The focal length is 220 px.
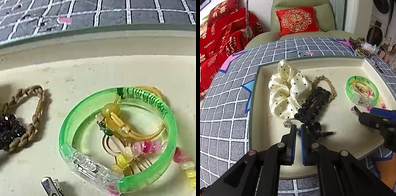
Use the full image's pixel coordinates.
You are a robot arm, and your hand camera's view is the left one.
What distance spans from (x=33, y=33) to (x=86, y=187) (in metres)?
0.214

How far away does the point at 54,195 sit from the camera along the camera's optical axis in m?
0.122

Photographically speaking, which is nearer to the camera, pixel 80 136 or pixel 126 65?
pixel 80 136

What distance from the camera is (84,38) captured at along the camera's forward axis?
0.199m

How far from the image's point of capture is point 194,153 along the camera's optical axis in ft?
0.458

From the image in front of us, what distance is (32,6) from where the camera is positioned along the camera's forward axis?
1.104 feet

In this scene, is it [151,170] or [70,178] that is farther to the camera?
[70,178]

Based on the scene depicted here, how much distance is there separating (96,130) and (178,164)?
2.47 inches

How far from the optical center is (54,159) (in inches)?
5.92

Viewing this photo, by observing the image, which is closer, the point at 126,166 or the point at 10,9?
the point at 126,166

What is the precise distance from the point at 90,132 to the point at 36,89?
0.213ft

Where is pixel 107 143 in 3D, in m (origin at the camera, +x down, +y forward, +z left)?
(0.031, 0.152, -0.007)

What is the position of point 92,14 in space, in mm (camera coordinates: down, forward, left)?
(-112, 278, 4)

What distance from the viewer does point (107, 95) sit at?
0.528ft

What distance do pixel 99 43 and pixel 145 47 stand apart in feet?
0.136

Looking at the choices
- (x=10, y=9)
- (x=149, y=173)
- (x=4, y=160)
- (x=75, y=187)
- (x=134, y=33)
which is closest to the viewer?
(x=149, y=173)

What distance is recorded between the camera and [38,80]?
8.09 inches

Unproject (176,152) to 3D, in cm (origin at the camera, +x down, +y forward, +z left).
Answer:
(3.3, 13.5, -5.2)

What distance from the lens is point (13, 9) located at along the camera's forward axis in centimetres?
35.0

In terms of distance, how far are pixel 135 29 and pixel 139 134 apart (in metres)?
0.098

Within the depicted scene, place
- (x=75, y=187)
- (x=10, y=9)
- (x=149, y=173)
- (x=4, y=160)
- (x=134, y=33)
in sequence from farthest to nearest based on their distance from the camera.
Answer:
1. (x=10, y=9)
2. (x=134, y=33)
3. (x=4, y=160)
4. (x=75, y=187)
5. (x=149, y=173)

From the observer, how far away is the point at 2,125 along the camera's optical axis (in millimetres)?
163

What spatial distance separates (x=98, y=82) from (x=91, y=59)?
0.109 feet
